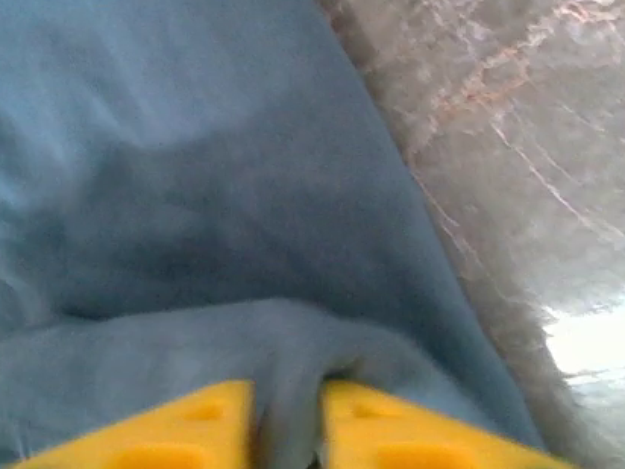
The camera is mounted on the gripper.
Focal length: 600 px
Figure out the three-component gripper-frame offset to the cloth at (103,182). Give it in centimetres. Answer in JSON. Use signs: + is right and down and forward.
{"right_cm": -4.9, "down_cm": -0.4, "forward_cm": 7.4}

